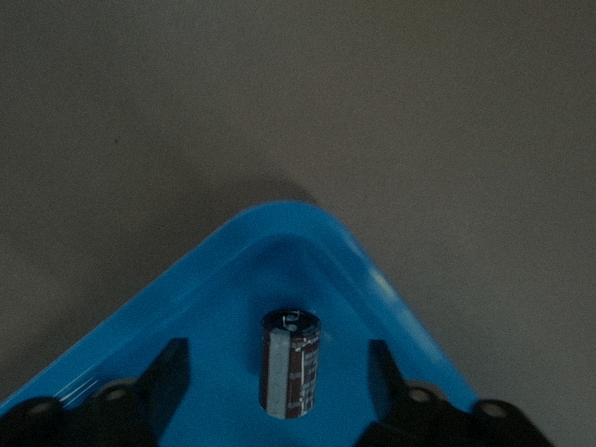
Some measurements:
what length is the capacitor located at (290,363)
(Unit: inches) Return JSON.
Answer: {"estimate_in": 2.1}
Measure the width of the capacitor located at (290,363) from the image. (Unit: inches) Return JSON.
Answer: {"estimate_in": 1.1}
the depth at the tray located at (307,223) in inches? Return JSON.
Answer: {"estimate_in": 6.0}
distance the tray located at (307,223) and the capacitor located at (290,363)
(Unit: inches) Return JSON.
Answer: {"estimate_in": 2.8}
